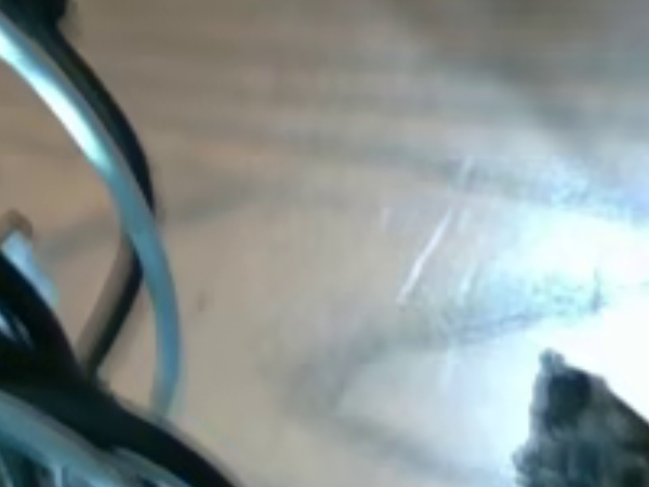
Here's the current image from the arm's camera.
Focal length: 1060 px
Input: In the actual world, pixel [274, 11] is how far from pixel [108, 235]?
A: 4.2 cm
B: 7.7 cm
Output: B
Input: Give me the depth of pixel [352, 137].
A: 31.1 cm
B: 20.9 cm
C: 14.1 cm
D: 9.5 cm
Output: B
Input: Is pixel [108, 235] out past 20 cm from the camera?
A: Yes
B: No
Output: A
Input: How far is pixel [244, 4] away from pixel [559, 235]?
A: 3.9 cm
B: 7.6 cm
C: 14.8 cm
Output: B
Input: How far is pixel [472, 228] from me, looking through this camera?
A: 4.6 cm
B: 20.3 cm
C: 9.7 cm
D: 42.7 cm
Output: B
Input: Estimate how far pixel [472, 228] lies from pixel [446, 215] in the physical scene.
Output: 0.6 cm
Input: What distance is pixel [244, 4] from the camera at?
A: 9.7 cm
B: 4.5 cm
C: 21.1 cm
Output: C
